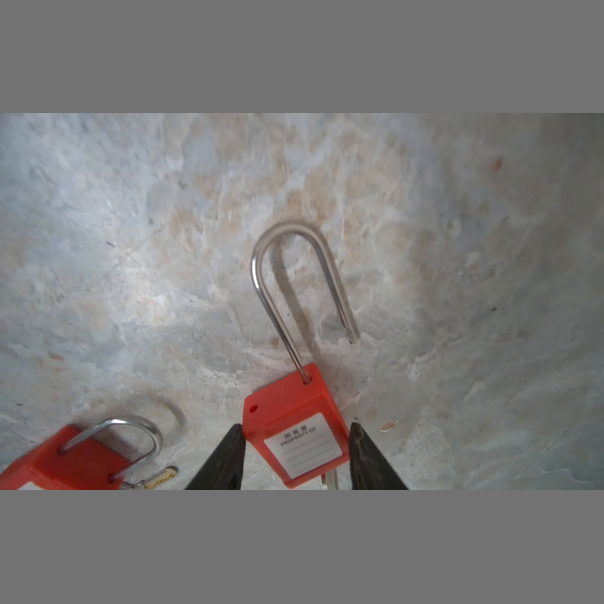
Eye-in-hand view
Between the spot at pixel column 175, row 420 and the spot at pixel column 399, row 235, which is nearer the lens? Going with the spot at pixel column 399, row 235.
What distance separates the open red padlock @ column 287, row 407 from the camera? Roughly 9.0cm.
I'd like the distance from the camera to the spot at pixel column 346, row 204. Maybe 7.5cm.
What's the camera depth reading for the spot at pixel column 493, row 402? Around 12.6cm.
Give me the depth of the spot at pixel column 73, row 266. About 7.7cm.
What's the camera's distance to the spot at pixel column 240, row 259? Maybe 8.1cm.
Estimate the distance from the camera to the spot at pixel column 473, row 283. Somewhere near 9.3cm.
